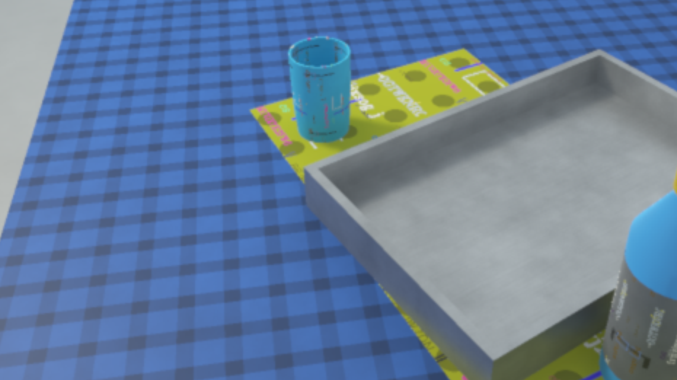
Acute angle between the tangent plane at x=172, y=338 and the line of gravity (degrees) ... 90
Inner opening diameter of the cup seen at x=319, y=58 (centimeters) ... 5.1
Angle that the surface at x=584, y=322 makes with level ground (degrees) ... 90
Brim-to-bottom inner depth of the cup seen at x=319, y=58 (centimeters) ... 7.8
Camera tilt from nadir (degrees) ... 51
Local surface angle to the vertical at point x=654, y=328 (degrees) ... 0
